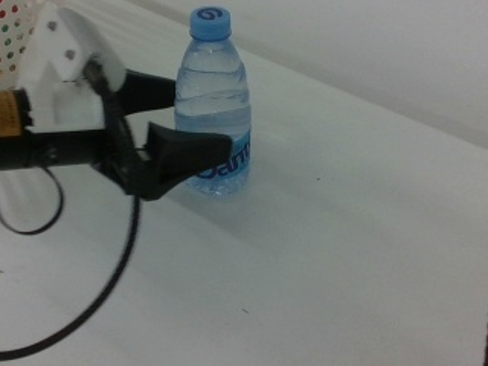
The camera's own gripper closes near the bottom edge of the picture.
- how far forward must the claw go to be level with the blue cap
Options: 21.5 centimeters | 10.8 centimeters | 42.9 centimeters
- 42.9 centimeters
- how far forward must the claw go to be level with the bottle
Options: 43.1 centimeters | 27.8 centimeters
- 43.1 centimeters
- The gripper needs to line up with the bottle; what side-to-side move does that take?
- 0.2 centimeters left.
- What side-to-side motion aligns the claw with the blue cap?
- 0.5 centimeters left.
